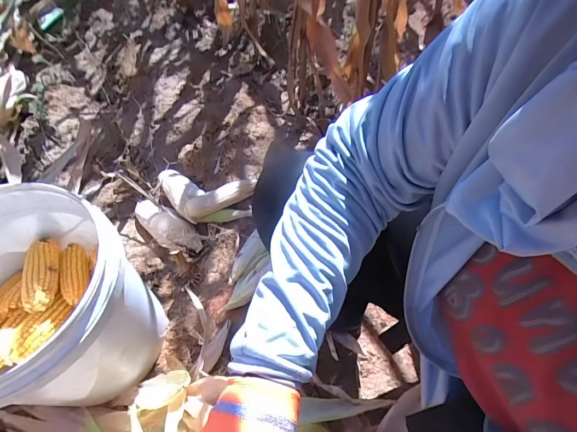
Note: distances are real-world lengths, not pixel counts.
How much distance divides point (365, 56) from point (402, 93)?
0.64m

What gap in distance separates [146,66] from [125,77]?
8.6cm

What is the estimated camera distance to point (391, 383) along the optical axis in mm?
667

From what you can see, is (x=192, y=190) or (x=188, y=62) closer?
(x=192, y=190)

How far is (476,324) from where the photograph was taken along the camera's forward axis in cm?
25.8

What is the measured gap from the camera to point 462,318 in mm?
269

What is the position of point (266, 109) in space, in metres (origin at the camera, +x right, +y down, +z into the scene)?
(-0.072, -0.345, 1.094)

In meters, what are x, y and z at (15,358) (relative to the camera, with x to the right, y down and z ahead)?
(-0.407, 0.214, 0.503)

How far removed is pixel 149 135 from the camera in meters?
1.08

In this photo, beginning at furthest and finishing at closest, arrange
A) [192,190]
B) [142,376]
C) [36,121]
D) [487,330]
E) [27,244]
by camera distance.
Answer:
[36,121] > [192,190] > [142,376] > [27,244] > [487,330]

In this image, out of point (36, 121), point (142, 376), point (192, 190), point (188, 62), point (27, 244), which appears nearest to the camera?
point (27, 244)

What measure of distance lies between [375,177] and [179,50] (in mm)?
1262

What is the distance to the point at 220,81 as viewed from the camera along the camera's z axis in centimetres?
118.0

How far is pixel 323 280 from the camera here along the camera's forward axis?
28.2cm

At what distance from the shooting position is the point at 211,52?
134.8 cm

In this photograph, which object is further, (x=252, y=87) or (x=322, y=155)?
(x=252, y=87)

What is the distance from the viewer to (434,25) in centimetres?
142.2

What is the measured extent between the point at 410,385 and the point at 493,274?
515 mm

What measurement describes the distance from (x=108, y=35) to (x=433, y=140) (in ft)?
5.17

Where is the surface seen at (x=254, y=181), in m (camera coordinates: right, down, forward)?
(-0.090, -0.093, 0.905)

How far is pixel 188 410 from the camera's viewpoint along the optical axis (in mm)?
573

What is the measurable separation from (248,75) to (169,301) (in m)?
0.85

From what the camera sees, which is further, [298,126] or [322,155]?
[298,126]
